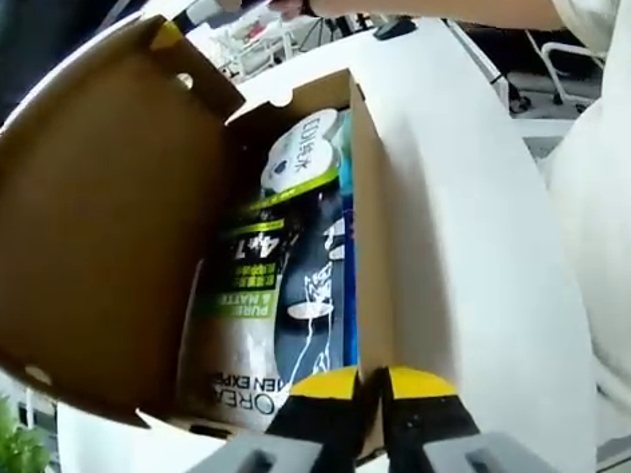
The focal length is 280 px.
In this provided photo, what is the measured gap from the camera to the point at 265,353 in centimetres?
14.6

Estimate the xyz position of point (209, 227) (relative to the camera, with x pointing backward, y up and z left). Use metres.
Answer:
(-0.237, 0.008, 0.095)

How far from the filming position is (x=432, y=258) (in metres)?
0.20

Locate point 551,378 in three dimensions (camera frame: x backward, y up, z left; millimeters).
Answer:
(-108, -87, -138)

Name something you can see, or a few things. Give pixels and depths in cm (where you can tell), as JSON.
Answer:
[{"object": "white round-ended pack", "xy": [300, 151], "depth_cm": 23.1}, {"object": "shoe box", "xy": [373, 242]}, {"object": "white table", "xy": [480, 255], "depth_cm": 17.6}, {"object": "dark blue pack", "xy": [317, 282], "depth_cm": 15.3}, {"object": "soft pouch", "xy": [246, 309], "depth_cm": 16.7}]

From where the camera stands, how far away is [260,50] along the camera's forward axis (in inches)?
89.08

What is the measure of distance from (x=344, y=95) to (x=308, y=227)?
0.507ft

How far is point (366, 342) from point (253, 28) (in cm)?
460.2

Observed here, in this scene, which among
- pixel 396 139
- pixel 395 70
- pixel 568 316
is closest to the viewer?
pixel 568 316

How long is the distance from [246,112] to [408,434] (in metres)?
0.30

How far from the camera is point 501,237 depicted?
0.17 metres

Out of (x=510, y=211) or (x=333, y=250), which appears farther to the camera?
(x=510, y=211)

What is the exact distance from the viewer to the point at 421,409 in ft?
0.24

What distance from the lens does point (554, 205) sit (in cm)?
16.6

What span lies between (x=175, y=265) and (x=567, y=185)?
326mm

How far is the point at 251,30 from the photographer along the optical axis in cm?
331.6

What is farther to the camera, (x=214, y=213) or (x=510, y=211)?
(x=214, y=213)

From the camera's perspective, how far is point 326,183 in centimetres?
19.2
